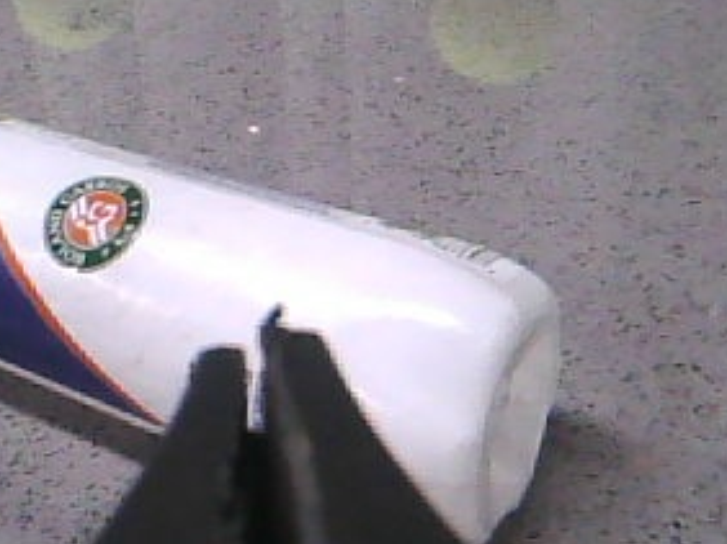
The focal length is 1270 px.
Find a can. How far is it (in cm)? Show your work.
Position in the image: (83, 264)
Edge pixels: (145, 426), (232, 183)
Size in the image = sqrt((232 - 145)^2 + (426 - 183)^2) = 258 px
Physical size ≈ 6.6 cm
Distance = focal length * physical size / size in the image = 1270 * 6.6 / 258 = 32.5 cm
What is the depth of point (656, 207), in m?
0.454
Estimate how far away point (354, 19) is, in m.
0.609
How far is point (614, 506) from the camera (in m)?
0.336
